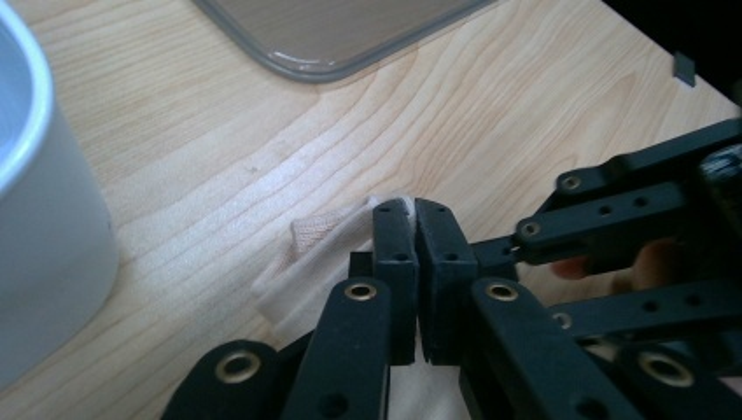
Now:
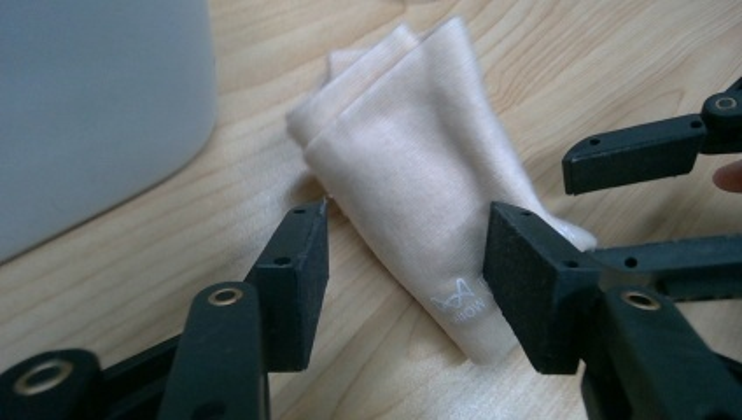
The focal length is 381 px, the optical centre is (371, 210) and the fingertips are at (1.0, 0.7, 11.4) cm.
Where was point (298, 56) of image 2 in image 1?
[208, 167]
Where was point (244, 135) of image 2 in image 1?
[155, 269]
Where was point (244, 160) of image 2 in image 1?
[160, 296]
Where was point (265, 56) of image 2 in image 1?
[171, 171]
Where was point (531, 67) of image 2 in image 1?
[443, 148]
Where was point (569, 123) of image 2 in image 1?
[479, 205]
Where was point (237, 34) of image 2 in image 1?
[139, 147]
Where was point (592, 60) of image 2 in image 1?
[498, 133]
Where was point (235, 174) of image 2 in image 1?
[150, 315]
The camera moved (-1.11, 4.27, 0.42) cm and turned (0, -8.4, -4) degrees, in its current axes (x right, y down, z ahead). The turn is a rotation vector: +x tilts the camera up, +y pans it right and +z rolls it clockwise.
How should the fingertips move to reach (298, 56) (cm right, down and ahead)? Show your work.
In image 1: (208, 167)
Lens distortion: small
Corrected for the turn = (208, 167) rotated by (0, 8.4, 4) degrees = (274, 160)
Disparity in y = 160 - 56 = 104 px
Pixels from centre = 160 - 210 = -50 px
Depth = (focal length * move down - pixels from centre * move ahead) / disparity = (381 * 4.27 - (-50) * 0.42) / 104 = (1626.87 - (-21)) / 104 = 1647.87 / 104 = 15.8 cm
Right of the camera = (x - centre x) * depth / focal length = (298 - 371) * 15.8 / 381 = -3.0 cm
Down from the camera = (y - centre y) * depth / focal length = (56 - 210) * 15.8 / 381 = -6.4 cm
From the fingertips = (right, down, depth) - fingertips = (-3.0, -6.4, 15.8) - (1.0, 0.7, 11.4) = (-4.0, -7.1, 4.4) cm
Would closing now pinch that exact spot? no
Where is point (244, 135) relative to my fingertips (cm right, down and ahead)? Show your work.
In image 1: (155, 269)
Lens distortion: small
Corrected for the turn = (155, 269) rotated by (0, 8.4, 4) degrees = (220, 253)
Disparity in y = 253 - 135 = 118 px
Pixels from centre = 253 - 210 = 43 px
Depth = (focal length * move down - pixels from centre * move ahead) / disparity = (381 * 4.27 - 43 * 0.42) / 118 = (1626.87 - 18.06) / 118 = 1608.81 / 118 = 13.6 cm
Right of the camera = (x - centre x) * depth / focal length = (244 - 371) * 13.6 / 381 = -4.5 cm
Down from the camera = (y - centre y) * depth / focal length = (135 - 210) * 13.6 / 381 = -2.7 cm
From the fingertips = (right, down, depth) - fingertips = (-4.5, -2.7, 13.6) - (1.0, 0.7, 11.4) = (-5.5, -3.4, 2.2) cm
Would closing now pinch that exact spot? no
